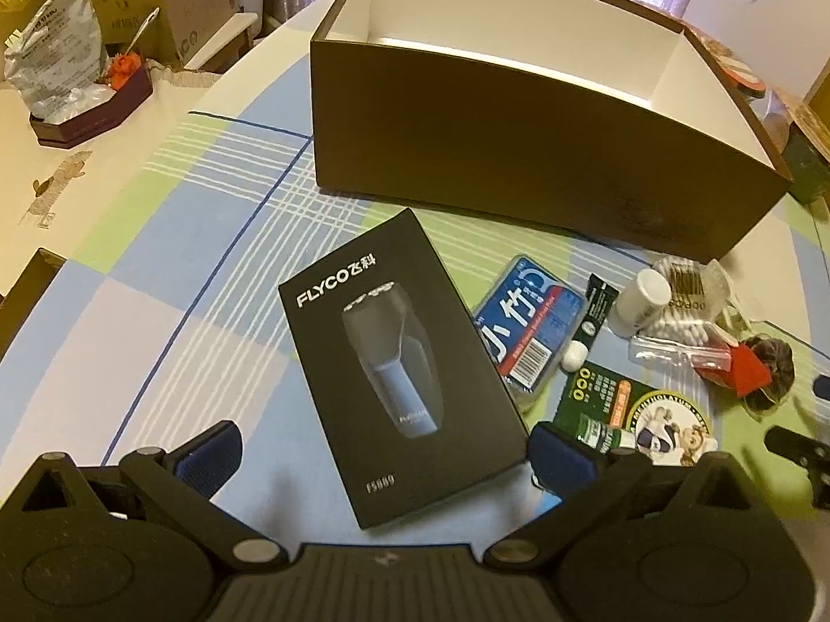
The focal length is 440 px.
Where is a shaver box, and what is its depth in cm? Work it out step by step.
Position in the image: (418, 415)
Edge pixels: (316, 407), (475, 330)
Size in the image = sqrt((475 - 316)**2 + (407 - 330)**2) = 177 px
Actual size ~ 7.6 cm
Distance = focal length * actual size / size in the image = 440 * 7.6 / 177 = 18.9 cm
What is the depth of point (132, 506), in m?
0.081
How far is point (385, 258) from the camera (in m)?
0.199
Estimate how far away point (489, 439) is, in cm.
16.0
